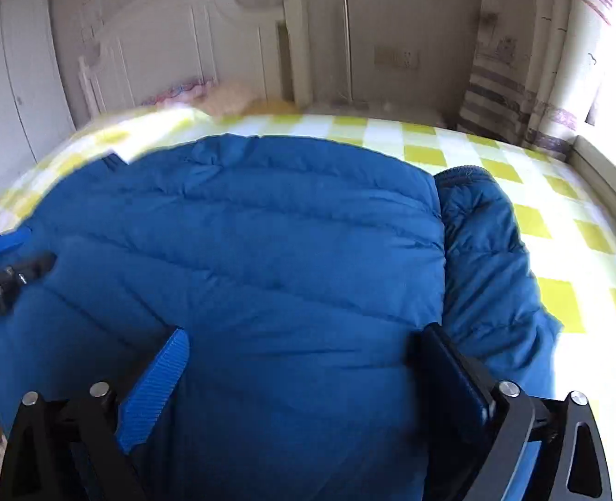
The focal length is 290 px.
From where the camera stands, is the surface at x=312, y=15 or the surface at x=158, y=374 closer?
It looks like the surface at x=158, y=374 is nearer.
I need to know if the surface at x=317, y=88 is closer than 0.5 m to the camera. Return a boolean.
false
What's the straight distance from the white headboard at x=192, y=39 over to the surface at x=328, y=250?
Looks like 1.434 m.
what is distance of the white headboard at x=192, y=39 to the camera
That's 1.005 m.
